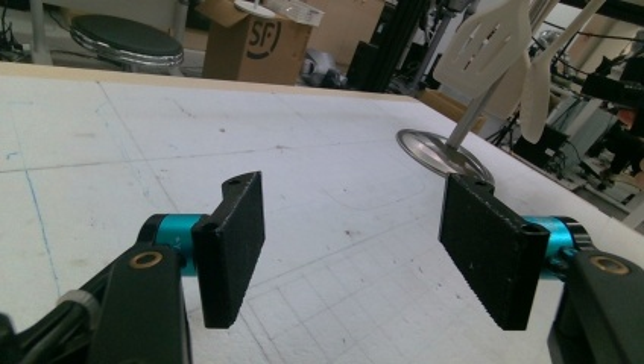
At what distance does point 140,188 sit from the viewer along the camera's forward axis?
8.32 inches

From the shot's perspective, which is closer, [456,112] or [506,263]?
[506,263]

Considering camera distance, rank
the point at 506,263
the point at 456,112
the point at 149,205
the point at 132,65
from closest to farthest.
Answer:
the point at 506,263 → the point at 149,205 → the point at 132,65 → the point at 456,112

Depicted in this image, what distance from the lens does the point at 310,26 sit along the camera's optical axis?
188.5 centimetres

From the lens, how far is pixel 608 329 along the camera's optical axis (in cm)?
4.9

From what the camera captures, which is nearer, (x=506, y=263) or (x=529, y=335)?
(x=506, y=263)

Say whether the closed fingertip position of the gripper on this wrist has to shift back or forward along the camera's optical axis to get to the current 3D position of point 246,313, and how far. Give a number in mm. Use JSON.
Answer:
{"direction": "forward", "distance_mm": 53}

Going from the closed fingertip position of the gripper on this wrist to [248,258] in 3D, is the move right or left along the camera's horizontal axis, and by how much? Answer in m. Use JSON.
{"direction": "left", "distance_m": 0.029}

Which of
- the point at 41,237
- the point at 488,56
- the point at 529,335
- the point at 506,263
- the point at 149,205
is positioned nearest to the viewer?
the point at 506,263

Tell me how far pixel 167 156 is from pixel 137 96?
0.335ft

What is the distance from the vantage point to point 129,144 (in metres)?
0.244

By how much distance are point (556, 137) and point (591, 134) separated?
1.442 ft

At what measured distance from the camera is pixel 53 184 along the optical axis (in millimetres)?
189

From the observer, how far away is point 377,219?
0.911 ft

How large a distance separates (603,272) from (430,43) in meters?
3.790

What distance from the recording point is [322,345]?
0.166 meters

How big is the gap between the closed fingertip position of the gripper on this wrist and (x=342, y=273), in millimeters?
111

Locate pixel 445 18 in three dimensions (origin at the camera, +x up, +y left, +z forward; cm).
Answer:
(162.6, -122.9, 326.2)

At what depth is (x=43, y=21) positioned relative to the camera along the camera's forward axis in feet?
4.793

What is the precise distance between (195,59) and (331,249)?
2.293 metres

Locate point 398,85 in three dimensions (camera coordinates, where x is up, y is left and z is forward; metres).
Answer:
(1.030, -0.815, 3.514)

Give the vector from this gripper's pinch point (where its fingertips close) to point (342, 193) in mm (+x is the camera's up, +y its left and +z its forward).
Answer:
(-3, -8, 180)

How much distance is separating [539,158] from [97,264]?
3.299 meters

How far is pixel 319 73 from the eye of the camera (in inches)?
97.68

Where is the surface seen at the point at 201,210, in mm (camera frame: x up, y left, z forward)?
(-18, 79, 215)

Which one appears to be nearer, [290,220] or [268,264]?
[268,264]

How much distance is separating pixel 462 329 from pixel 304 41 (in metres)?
1.961
